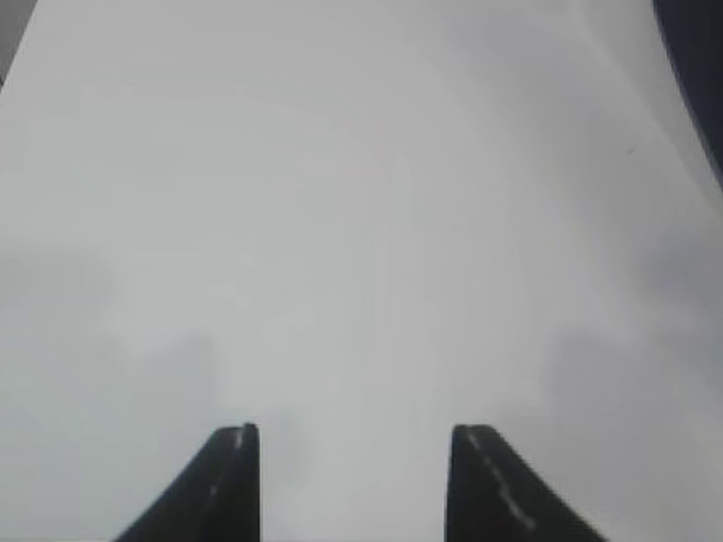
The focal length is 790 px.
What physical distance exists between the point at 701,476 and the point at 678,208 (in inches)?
5.77

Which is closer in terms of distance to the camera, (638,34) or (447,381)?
(447,381)

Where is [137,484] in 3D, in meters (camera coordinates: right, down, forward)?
(-0.087, 0.083, 0.306)

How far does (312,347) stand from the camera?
0.349m

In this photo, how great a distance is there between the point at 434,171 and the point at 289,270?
0.100 meters

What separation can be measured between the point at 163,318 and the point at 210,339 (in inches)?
0.96

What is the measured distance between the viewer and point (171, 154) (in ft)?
1.367

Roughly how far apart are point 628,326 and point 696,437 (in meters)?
0.057

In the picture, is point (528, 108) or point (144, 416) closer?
point (144, 416)

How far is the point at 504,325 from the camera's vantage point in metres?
0.362

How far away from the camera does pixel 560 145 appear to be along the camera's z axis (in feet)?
1.429

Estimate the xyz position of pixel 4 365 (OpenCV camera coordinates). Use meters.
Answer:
(-0.152, 0.040, 0.334)

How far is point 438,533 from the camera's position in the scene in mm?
302

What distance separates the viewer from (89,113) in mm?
432

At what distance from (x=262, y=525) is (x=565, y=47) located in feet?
1.120

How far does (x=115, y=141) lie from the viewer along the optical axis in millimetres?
420

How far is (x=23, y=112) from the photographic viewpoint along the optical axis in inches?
16.92

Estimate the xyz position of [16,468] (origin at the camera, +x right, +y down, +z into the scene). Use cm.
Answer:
(-13.4, 7.7, 30.7)

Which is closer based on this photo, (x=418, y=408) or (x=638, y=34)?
(x=418, y=408)

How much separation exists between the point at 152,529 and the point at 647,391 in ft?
0.978

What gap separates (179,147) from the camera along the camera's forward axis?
0.420 meters
